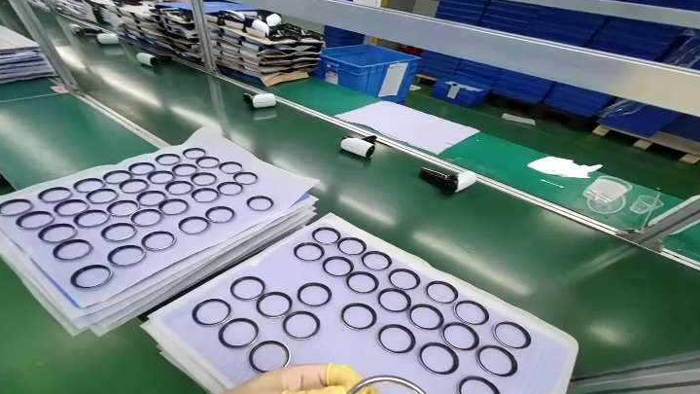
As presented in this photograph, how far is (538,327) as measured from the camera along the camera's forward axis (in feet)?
1.514

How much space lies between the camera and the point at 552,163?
1284 mm

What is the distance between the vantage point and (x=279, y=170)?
0.763 metres

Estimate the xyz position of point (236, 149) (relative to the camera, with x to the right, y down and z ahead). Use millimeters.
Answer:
(-297, -154, 828)

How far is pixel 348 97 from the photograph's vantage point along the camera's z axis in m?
1.775

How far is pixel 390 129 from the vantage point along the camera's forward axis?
54.32 inches

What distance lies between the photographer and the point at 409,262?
548 mm

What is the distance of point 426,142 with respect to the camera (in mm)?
1288

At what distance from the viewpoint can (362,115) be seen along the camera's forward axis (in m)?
1.518

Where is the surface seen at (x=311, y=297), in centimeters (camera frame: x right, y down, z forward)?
(-6.1, 21.1, 44.9)

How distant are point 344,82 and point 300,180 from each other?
1.324 meters

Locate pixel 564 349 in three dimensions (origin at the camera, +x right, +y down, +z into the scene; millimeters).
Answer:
(325, 305, 435)

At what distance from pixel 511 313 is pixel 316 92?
1629 mm

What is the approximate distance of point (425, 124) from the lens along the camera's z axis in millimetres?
1458
